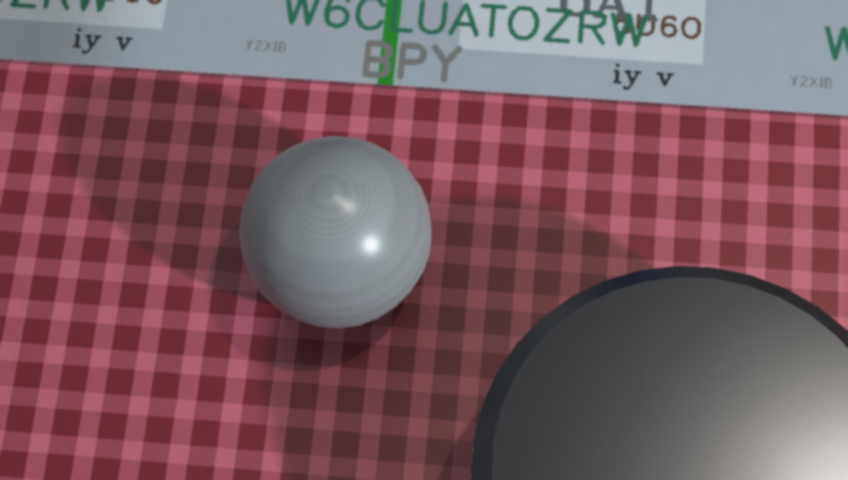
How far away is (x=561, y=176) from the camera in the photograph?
435 millimetres

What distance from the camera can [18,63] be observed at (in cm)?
45.1

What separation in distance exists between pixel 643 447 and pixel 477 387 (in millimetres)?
53

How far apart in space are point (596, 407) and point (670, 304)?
0.026 m

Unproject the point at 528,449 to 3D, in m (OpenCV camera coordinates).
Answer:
(0.020, 0.040, 0.375)

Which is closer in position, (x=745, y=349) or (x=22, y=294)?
(x=745, y=349)

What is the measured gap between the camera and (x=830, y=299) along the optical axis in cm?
42.2

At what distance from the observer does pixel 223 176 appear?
0.438 meters

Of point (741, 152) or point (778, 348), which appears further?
point (741, 152)

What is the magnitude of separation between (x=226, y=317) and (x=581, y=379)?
8.6cm

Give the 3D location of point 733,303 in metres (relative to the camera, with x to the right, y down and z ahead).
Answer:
(0.060, 0.012, 0.385)

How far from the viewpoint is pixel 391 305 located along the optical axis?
40.5cm

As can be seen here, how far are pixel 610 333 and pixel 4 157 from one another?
0.147m

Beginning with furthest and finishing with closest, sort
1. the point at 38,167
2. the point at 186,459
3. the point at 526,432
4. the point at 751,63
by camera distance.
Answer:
the point at 751,63, the point at 38,167, the point at 186,459, the point at 526,432

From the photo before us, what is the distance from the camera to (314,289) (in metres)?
0.394

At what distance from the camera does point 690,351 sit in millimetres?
382

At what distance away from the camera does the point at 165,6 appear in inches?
55.85
